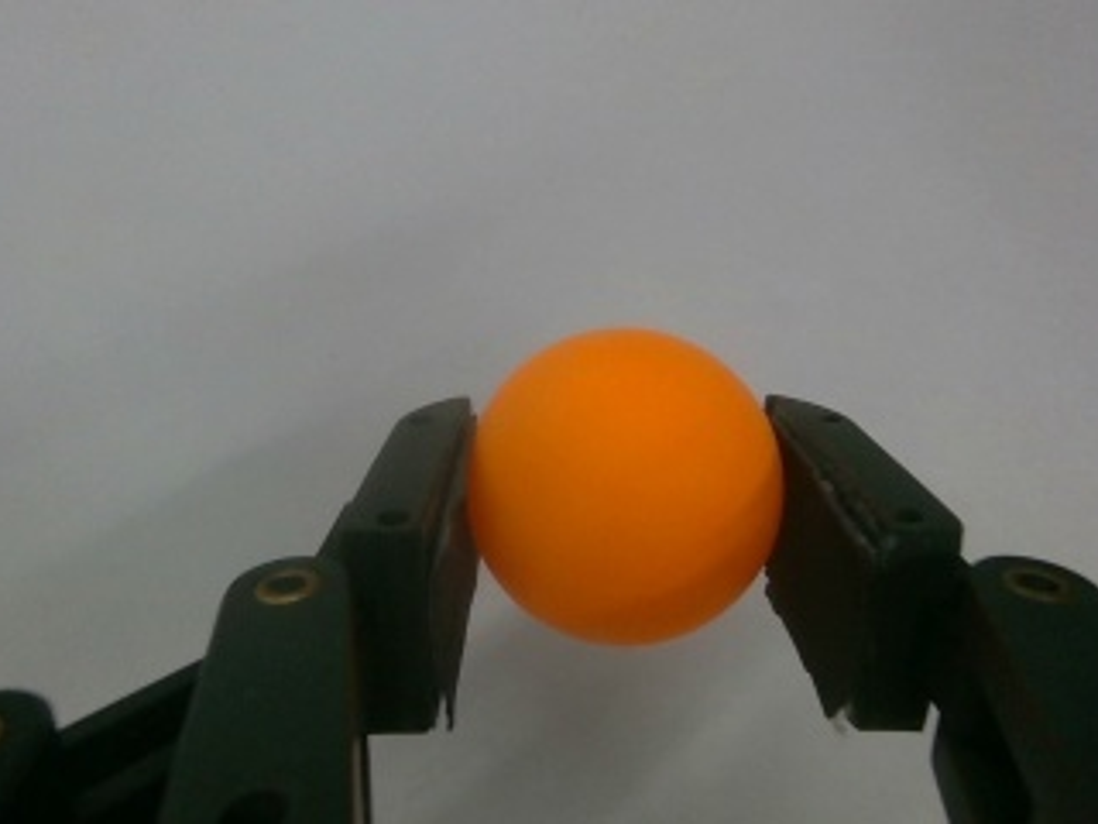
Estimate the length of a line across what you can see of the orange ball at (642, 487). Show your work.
True size ≈ 3.3 cm
Opposite edges: (468, 487), (780, 487)
Apparent size = 780 − 468 = 312 px
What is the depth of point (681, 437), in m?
0.07
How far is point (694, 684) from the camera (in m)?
0.15
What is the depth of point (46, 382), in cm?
16.0
